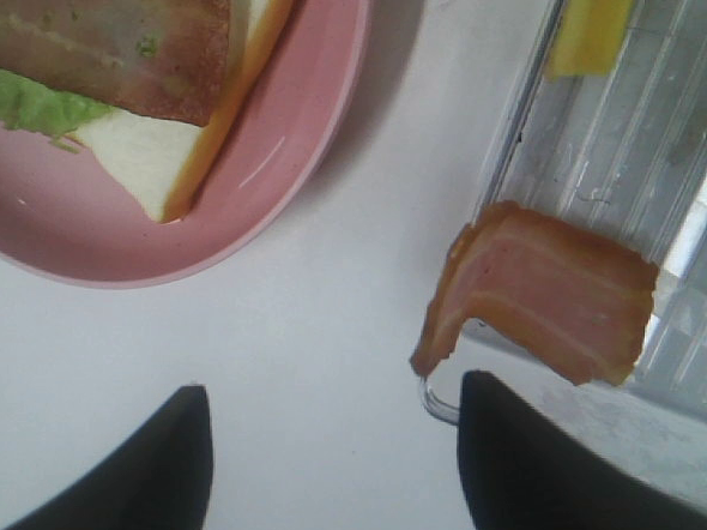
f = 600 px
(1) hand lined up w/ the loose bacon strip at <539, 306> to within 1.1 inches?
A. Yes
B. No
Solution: B. No
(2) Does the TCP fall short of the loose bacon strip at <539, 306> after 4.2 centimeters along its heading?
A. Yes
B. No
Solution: A. Yes
